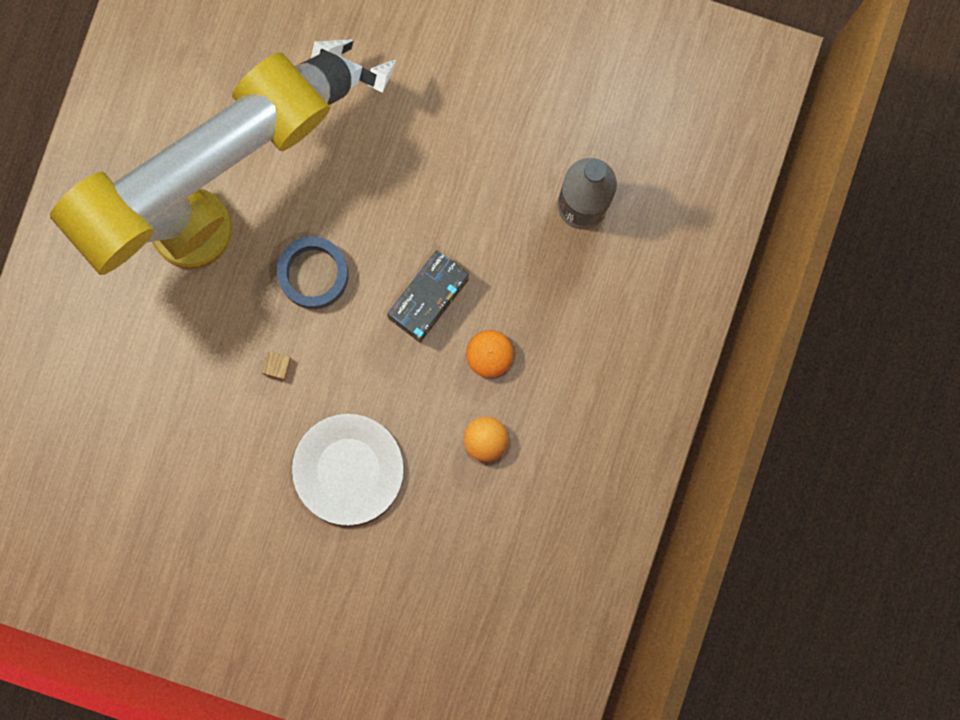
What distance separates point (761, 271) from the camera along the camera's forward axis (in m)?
3.20

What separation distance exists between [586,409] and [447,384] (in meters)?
0.21

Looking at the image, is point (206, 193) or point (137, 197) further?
point (206, 193)

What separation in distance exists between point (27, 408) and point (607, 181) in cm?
93.4

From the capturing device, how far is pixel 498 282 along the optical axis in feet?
10.52

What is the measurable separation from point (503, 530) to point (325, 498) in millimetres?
269

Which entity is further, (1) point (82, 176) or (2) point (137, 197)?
(1) point (82, 176)

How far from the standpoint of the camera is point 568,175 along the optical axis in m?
3.02

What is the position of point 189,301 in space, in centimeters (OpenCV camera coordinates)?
(-43.7, -8.8, 319.7)

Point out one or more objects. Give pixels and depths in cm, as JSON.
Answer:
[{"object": "ball", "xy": [485, 438], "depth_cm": 311.8}, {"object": "block", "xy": [276, 365], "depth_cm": 315.7}]

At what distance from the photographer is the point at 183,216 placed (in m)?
2.96

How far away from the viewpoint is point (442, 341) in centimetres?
319.7

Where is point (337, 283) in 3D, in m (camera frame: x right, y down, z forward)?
(-0.211, -0.113, 3.154)

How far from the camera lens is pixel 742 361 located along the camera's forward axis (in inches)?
119.80

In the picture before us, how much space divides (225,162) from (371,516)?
614 mm

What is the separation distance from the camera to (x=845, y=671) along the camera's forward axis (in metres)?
3.89

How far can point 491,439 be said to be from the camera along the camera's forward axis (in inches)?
122.80
